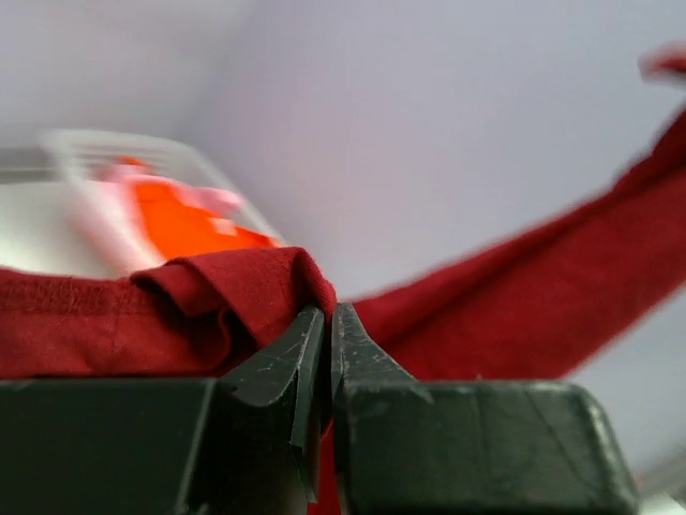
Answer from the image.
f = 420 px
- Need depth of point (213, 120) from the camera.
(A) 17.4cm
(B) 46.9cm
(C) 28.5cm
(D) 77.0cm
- D
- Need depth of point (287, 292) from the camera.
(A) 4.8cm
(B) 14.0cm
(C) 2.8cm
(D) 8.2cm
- B
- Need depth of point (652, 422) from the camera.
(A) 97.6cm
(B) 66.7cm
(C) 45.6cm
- B
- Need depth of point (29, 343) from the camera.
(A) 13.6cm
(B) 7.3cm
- A
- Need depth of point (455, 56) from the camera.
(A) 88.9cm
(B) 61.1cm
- B
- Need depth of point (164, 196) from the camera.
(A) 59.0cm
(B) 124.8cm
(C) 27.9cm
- A
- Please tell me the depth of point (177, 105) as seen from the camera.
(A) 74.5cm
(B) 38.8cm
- A
